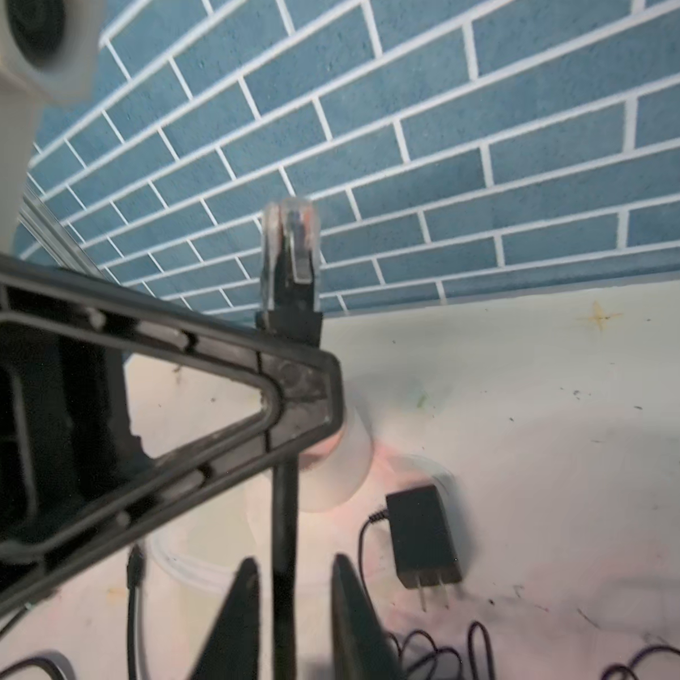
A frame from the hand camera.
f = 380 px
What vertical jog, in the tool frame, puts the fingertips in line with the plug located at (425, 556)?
11.3 centimeters down
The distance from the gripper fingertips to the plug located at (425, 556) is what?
roughly 16.6 centimeters
